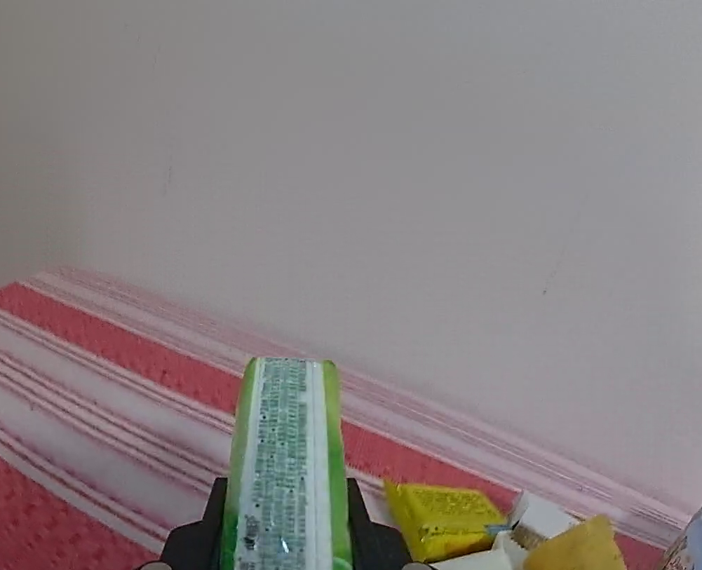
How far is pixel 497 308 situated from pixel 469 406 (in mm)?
97

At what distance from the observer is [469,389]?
1.266 ft

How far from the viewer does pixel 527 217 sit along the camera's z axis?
34.6 centimetres

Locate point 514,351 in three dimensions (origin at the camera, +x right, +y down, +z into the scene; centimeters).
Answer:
(15.0, 5.4, 37.2)

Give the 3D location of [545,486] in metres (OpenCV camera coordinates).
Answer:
(0.170, 0.157, 0.310)

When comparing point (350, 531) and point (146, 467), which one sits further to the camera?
point (146, 467)

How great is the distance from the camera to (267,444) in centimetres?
10.1

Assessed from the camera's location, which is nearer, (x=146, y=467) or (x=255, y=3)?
(x=146, y=467)

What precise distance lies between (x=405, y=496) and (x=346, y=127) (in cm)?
28.6

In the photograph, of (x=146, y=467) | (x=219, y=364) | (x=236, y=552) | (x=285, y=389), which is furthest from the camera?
(x=219, y=364)

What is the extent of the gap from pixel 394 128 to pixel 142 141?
0.782ft

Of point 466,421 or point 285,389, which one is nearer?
point 285,389

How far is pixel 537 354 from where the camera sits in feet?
1.215

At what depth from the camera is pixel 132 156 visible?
381 millimetres

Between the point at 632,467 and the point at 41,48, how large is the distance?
0.826 m

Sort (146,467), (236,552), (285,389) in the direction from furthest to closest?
(146,467) → (285,389) → (236,552)

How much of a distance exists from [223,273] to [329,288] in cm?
10.1

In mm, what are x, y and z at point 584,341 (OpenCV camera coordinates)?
(221, 42, 362)

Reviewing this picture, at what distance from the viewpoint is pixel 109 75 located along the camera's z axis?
364 millimetres

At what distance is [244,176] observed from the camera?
0.373 metres

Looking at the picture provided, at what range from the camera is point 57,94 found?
1.225 feet

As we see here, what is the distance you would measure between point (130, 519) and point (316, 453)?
11.9 cm

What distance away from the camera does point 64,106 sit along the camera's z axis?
37.5cm
